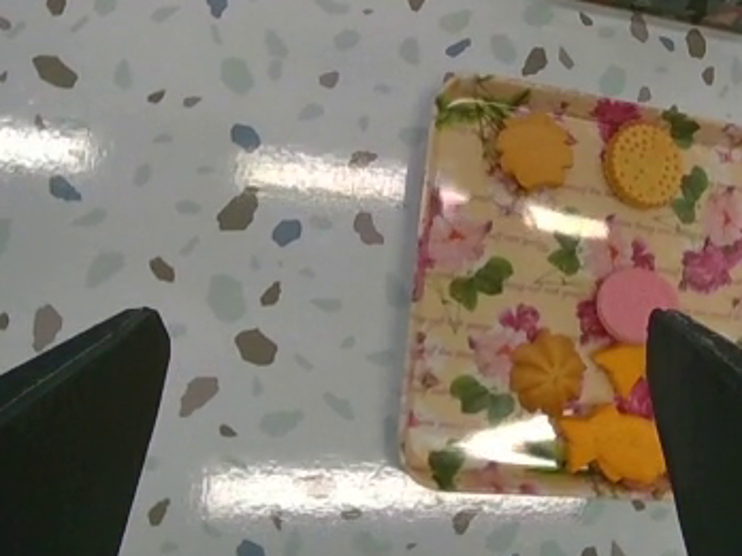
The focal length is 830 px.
1. With the gripper camera fixed, should the tray located at (512, 263) be shifted right or left to centre it horizontally?
A: right
B: left
B
2. Quick check: is the orange cookie located at (640, 152) left or right of the hand in the frame?
A: left
B: right
B
3. State whether the pink cookie located at (632, 295) appears to the left or right of the gripper in the photo.
A: right
B: left
A
4. Is the orange cookie located at (640, 152) located up or down from the tray located at (512, 263), as seen in the picture?
A: down
B: up
B
5. Within the camera frame, is the pink cookie located at (632, 295) situated up or down from the orange cookie located at (640, 152)?
A: down
B: up
A
